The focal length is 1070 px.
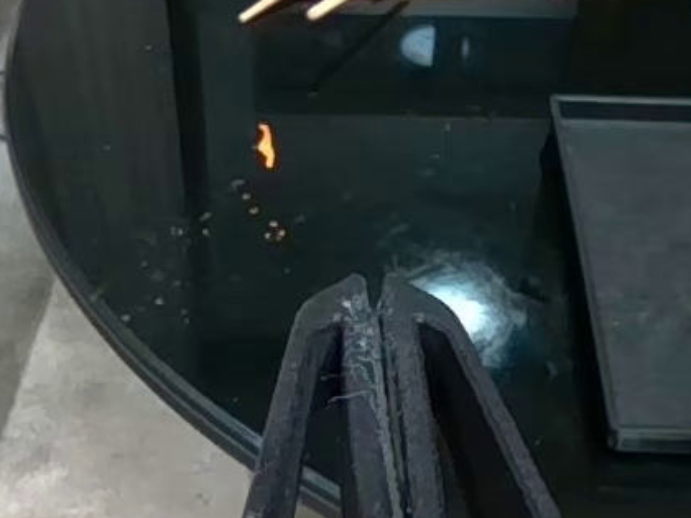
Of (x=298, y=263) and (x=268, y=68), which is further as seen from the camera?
(x=268, y=68)

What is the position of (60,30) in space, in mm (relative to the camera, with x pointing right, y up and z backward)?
(-194, 151, -731)

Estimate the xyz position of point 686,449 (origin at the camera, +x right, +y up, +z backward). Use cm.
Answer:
(14.6, -8.4, -46.9)

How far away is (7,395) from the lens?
3.490 ft

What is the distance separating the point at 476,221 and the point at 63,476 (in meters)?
0.572

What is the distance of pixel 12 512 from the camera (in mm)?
961

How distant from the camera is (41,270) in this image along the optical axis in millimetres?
1194

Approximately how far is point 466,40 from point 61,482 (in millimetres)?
558

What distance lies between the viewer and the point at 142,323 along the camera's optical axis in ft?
1.705

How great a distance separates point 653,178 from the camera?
2.004ft

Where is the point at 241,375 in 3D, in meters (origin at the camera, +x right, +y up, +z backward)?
(-0.050, -0.055, -0.495)

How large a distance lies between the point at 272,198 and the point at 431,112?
0.125 meters

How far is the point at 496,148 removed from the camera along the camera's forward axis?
63.8cm

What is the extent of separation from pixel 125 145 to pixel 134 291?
0.129 m

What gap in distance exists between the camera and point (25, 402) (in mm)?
1057

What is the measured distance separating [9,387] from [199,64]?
0.513 metres

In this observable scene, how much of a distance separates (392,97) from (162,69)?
14.9cm

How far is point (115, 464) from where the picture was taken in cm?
100.1

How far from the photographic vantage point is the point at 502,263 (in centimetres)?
56.2
